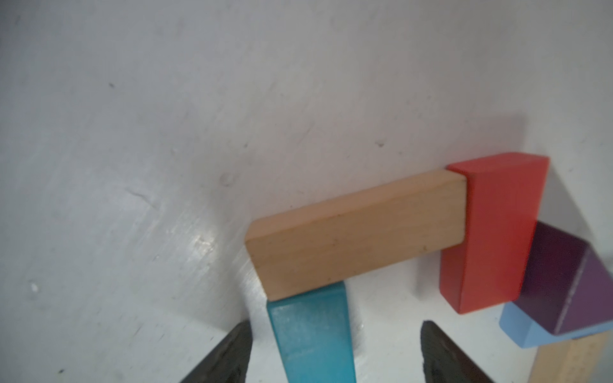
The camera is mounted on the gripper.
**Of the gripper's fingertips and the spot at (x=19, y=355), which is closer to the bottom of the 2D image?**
The spot at (x=19, y=355).

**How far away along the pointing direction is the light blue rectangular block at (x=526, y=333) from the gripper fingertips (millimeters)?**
7 millimeters.

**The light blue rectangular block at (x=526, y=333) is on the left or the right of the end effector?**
Right.

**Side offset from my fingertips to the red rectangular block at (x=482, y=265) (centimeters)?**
Right: 6.6 centimeters.

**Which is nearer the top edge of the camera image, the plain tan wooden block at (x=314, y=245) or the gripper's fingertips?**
The plain tan wooden block at (x=314, y=245).

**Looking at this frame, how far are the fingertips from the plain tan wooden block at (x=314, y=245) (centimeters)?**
4.2 centimeters.

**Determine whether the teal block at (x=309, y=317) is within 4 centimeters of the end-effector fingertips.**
Yes.

